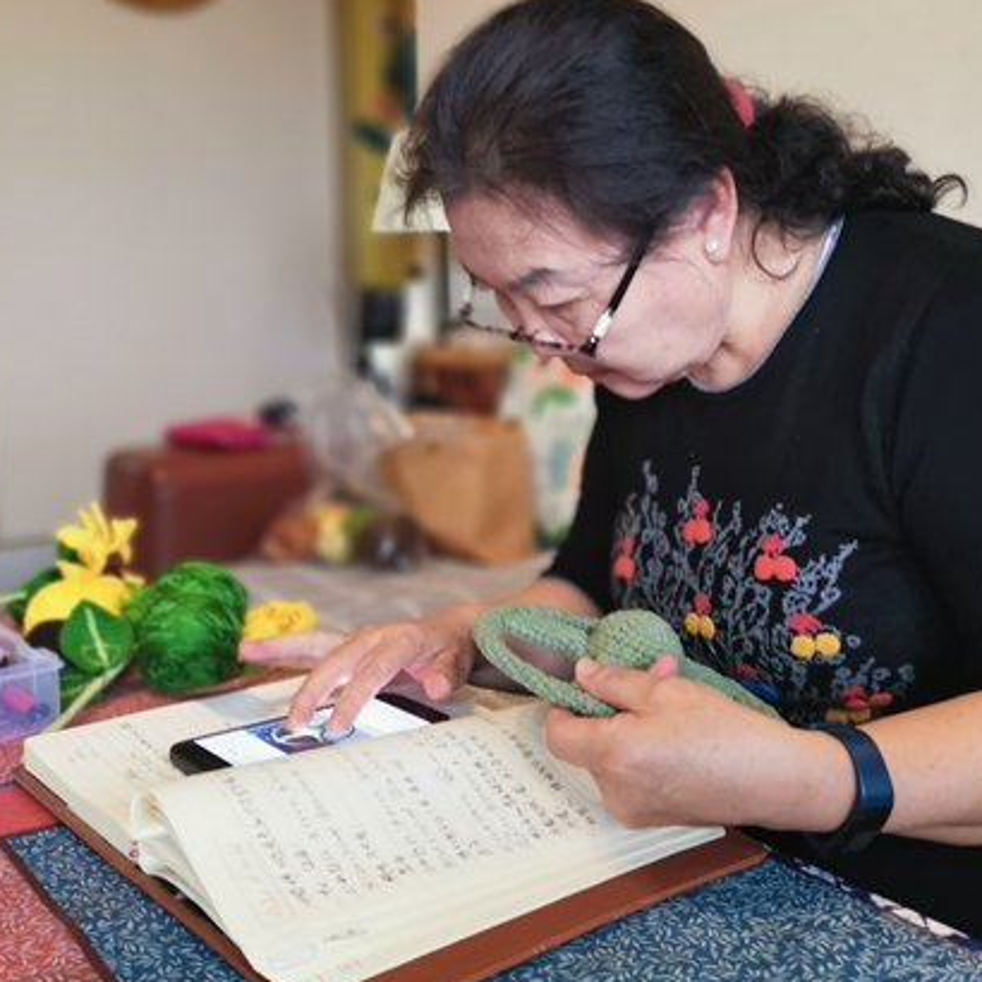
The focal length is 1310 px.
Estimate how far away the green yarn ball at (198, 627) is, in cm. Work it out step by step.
Endpoints: (189, 561), (189, 691)
True size ≈ 9.6 cm
Size in the image = 691 - 561 = 130 px
Depth = focal length · true size / size in the image = 1310 · 9.6 / 130 = 96.7 cm
